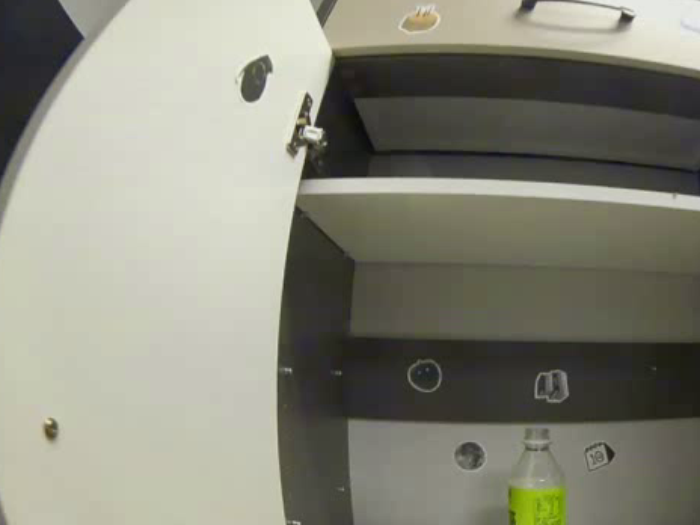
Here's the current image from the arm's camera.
Out of pixel (402, 231) and pixel (205, 94), which is closer in?
Answer:
Pixel (205, 94) is the nearer one.
Guess how far pixel (251, 132) is from the lens. In cm, please.
Answer:
Maybe 32.7 cm.
Is pixel (311, 288) less than 27 cm from the camera? Yes or no?
Answer:
No.
Guess how far pixel (524, 224) is from the lens. In cm, please.
Answer:
Pixel (524, 224) sits about 45.3 cm away.
Say the depth of pixel (433, 249). In cm, please.
Answer:
It's about 58.2 cm away.
Depth of pixel (497, 415) from the viewer, in cm?
Answer:
Somewhere near 57.4 cm.
